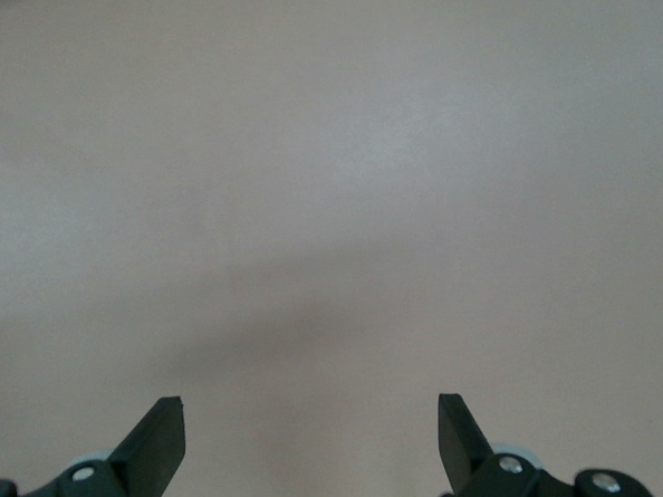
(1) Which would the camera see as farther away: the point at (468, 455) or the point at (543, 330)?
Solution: The point at (543, 330) is farther.
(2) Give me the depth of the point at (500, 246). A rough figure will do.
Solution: It's about 62cm away.
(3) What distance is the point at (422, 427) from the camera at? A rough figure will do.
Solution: Looks like 66cm.
